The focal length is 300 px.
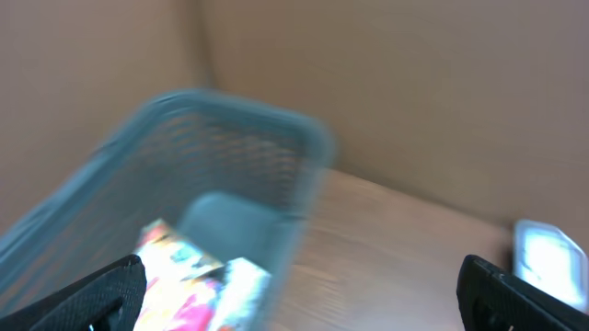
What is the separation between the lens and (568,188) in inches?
21.70

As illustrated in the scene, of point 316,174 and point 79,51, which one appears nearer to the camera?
point 316,174

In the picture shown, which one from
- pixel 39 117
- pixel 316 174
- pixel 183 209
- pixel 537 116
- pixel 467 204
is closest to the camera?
pixel 316 174

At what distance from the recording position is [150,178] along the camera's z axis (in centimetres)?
51.5

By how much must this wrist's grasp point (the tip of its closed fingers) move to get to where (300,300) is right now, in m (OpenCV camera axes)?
(0.009, 0.215, 0.458)

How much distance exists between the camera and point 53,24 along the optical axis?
0.428 meters

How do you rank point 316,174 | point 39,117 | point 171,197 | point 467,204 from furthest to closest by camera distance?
1. point 467,204
2. point 171,197
3. point 39,117
4. point 316,174

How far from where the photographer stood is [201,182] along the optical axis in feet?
2.131

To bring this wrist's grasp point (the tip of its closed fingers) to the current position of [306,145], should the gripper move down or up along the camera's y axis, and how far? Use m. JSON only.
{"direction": "up", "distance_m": 0.066}

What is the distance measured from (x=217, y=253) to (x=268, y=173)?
18.4 centimetres

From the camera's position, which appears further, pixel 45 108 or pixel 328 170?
pixel 328 170

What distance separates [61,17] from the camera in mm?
434

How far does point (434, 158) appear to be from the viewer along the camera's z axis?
2.045 ft

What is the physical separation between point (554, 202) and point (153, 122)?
76.7cm

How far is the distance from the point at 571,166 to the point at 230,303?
63.2 cm

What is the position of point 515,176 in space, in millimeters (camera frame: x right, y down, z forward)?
(429, 19, 577)

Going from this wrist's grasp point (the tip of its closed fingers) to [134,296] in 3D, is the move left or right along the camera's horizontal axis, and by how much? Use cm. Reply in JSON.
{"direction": "left", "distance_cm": 4.8}

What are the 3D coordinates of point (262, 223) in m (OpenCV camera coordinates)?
(-0.069, 0.119, 0.621)

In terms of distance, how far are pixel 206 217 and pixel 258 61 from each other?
1.132ft

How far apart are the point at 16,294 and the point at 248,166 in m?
0.366

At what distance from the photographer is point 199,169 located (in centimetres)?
63.2

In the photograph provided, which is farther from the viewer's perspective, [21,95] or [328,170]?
[328,170]

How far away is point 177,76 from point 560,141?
75.6 cm

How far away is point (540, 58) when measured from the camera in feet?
1.387

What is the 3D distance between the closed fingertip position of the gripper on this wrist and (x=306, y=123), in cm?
37.7

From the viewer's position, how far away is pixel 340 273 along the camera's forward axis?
58.7 cm

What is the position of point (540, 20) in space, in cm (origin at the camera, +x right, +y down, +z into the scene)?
(32.4, -19.3, 39.2)
